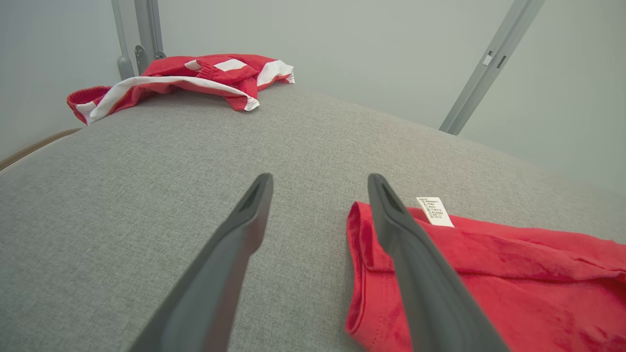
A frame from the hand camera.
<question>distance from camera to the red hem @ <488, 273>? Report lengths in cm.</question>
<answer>Around 19.1 cm.</answer>
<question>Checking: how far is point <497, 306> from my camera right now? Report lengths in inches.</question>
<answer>Somewhere near 6.9 in.</answer>
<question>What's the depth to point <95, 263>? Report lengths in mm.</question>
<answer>It's 149 mm away.</answer>
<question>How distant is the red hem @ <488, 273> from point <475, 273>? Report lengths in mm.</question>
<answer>Just about 13 mm.</answer>
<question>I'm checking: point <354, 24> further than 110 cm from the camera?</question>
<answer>No.</answer>
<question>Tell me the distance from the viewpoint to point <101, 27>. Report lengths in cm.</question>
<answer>52.6 cm, roughly.</answer>
